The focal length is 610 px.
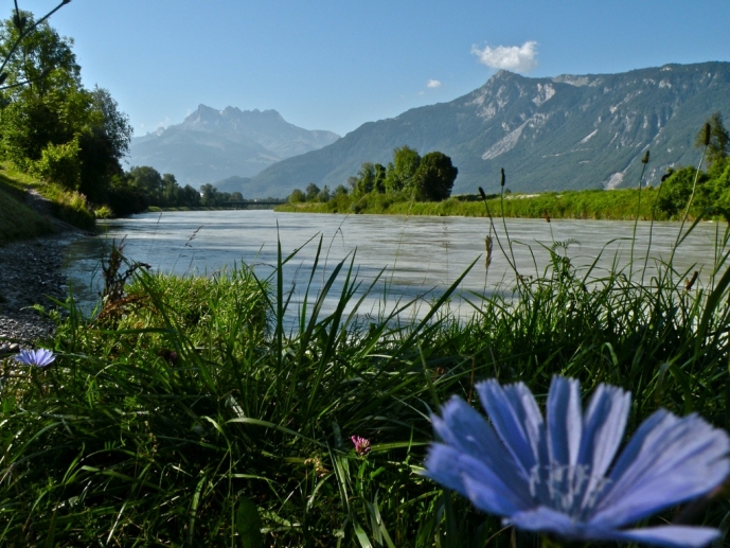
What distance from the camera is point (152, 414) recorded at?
1.10 metres

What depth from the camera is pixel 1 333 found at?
2674 mm

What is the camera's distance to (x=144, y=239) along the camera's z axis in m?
10.3

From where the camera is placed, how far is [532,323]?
1602 millimetres

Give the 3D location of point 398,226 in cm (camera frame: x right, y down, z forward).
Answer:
(90, -127, 1634)

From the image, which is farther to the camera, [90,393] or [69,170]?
[69,170]

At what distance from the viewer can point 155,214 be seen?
3190 cm

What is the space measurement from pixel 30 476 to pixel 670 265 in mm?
1465

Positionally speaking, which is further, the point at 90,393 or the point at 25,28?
the point at 90,393

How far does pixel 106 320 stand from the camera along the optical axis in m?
1.94

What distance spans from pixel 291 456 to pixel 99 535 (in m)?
0.33

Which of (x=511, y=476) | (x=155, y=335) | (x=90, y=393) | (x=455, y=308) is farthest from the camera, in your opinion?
(x=455, y=308)

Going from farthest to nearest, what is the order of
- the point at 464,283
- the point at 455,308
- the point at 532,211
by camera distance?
the point at 532,211 > the point at 464,283 > the point at 455,308

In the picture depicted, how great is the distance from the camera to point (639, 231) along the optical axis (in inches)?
476

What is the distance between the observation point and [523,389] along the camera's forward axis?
0.25m

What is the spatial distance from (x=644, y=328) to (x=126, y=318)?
204 cm

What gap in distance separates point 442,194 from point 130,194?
70.0 ft

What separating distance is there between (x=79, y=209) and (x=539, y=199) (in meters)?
17.6

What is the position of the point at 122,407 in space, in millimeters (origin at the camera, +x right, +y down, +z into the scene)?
(-478, 263, 1209)

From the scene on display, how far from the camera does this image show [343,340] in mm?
1569

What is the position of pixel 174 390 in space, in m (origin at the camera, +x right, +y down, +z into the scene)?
(-0.39, 0.24, 1.24)

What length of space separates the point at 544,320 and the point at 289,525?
3.61 feet
